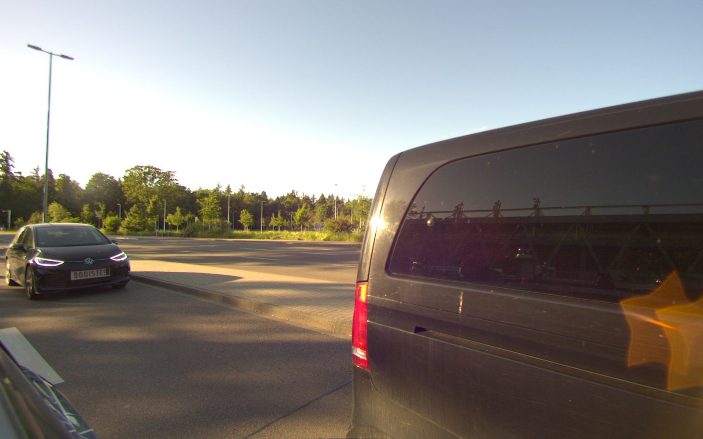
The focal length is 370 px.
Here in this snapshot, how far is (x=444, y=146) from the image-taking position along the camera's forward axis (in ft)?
4.92

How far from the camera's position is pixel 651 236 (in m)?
1.08

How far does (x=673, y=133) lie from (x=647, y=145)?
0.07 m

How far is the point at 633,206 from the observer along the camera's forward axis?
1020mm

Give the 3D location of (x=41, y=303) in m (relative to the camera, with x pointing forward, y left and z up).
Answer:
(7.15, 5.95, -1.61)

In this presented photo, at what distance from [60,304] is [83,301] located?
1.20ft

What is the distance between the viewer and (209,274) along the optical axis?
9753 mm

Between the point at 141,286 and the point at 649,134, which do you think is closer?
the point at 649,134

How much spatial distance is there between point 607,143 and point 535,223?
1.02 feet

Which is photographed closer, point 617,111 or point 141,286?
point 617,111

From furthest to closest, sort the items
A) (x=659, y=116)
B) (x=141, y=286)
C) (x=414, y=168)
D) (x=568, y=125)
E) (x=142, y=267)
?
(x=142, y=267) → (x=141, y=286) → (x=414, y=168) → (x=568, y=125) → (x=659, y=116)

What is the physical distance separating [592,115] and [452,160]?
47 cm

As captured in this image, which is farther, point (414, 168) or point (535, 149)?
point (414, 168)

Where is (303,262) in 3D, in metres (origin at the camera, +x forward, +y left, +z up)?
(14.76, 1.71, -1.73)

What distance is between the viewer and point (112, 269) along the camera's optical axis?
8.04 m

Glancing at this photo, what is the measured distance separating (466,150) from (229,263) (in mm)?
14409

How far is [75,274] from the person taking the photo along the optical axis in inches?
300

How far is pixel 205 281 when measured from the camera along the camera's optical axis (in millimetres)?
8753

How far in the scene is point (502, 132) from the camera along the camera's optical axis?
1.35 metres

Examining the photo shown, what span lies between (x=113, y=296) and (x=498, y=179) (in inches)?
335

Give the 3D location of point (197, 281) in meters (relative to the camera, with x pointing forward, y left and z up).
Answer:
(8.67, 3.51, -1.46)

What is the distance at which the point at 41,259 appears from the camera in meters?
7.47

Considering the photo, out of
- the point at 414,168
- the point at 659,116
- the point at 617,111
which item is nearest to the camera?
the point at 659,116
